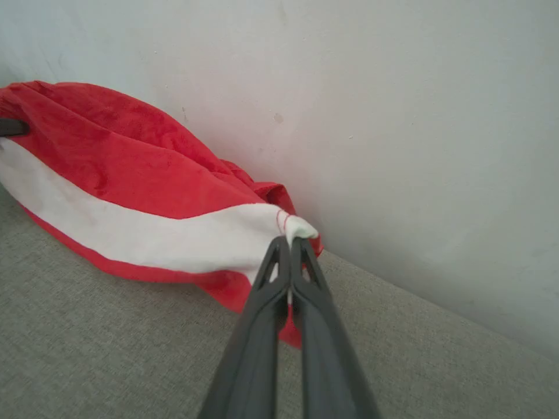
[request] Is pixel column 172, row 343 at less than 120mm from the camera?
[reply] no
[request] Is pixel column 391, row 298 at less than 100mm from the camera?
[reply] no
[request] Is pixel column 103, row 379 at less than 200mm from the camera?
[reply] yes
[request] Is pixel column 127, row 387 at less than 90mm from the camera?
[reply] no
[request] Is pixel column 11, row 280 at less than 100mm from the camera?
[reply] no
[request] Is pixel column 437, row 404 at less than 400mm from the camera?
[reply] yes
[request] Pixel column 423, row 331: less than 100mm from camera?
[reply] no
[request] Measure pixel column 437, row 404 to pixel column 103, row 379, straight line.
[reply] 187mm
